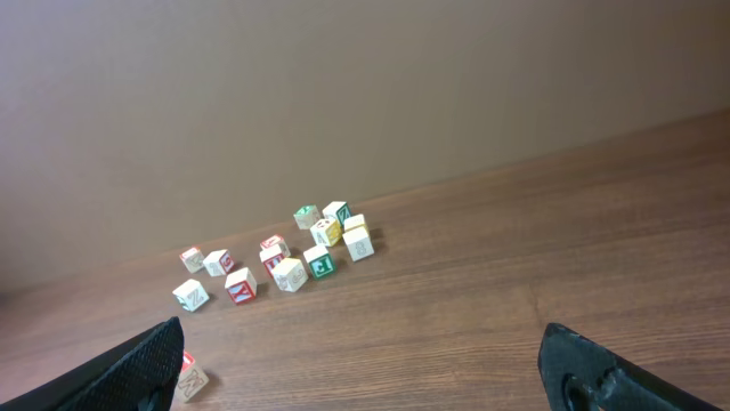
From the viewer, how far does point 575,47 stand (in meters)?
0.511

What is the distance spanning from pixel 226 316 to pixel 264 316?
2.35 inches

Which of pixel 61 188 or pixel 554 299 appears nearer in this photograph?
pixel 554 299

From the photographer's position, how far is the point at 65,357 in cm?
51.0

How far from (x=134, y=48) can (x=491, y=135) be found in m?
0.574

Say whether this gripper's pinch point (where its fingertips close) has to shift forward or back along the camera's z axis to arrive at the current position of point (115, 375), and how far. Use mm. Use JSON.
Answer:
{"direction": "back", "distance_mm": 25}

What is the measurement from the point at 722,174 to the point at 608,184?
0.104 m

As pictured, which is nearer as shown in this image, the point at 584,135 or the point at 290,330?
the point at 290,330

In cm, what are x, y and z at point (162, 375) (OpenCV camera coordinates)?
(-4.6, 4.0, 8.5)

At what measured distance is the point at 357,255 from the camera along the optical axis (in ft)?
1.590

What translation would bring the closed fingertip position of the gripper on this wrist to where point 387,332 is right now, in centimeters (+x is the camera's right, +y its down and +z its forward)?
(2.5, 8.9, 26.2)

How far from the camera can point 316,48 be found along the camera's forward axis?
54.6 centimetres

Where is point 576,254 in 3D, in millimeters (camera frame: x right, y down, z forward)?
(214, 49, 366)

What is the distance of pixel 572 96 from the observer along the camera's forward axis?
0.540 m

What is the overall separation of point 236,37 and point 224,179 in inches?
9.56

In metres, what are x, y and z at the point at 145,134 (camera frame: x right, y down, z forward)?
(-0.375, -0.122, 0.637)

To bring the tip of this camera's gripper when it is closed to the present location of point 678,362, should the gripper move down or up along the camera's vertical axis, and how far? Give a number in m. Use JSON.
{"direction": "down", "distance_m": 0.071}

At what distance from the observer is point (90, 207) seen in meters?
0.722

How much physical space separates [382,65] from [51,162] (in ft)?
2.089

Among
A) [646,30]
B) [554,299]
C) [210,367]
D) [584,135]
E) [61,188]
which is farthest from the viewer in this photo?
[61,188]

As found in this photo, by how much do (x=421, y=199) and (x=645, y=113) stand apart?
0.350 meters

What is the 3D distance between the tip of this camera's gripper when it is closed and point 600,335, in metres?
0.269

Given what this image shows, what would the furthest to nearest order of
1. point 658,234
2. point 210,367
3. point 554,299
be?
point 210,367 → point 658,234 → point 554,299

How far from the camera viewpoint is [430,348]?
1.056ft

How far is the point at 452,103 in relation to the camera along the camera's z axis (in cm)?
56.3

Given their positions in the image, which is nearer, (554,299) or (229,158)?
(554,299)

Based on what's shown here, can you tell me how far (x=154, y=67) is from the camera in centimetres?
58.2
